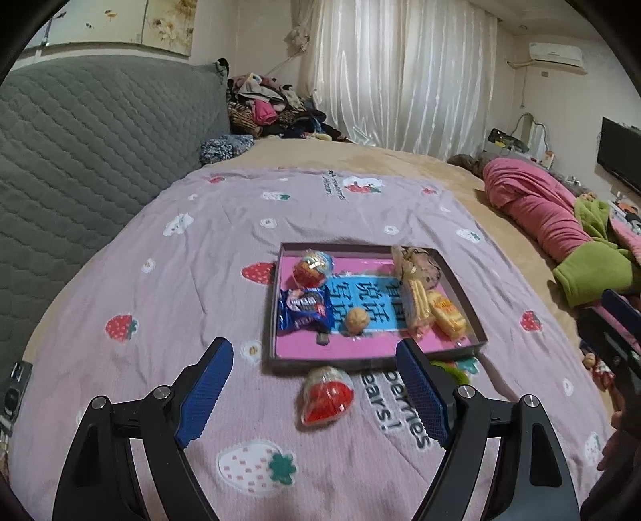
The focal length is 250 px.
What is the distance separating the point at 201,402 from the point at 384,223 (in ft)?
1.804

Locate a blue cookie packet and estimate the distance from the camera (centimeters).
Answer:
[305,309], 32.6 centimeters

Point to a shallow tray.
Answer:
(460, 284)

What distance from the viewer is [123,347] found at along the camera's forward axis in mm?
254

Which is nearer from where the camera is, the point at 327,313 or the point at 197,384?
the point at 197,384

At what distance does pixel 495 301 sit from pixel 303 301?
370mm

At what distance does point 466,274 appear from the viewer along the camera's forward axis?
1.459 ft

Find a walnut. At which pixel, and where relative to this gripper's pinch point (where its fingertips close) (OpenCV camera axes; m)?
[357,319], offset (0.053, 0.024, 0.186)

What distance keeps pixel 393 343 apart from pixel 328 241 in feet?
0.777

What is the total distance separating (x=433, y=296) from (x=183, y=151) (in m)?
1.065

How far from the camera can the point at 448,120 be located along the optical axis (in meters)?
2.128

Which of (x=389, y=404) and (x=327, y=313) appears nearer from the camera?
(x=389, y=404)

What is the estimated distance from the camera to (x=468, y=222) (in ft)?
2.064

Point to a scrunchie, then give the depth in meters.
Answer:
(421, 263), 0.403 meters

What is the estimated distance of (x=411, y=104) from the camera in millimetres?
2009

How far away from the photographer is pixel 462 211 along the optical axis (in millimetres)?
683

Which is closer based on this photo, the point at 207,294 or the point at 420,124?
the point at 207,294

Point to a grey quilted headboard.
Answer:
(88,132)

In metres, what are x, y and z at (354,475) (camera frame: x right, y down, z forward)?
(0.037, 0.199, 0.183)

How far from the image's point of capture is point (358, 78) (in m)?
1.817

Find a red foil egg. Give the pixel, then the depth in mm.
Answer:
(327, 396), 219 mm

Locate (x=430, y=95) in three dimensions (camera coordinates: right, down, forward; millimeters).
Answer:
(1228, -1925, 1932)

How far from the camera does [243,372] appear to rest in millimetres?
273
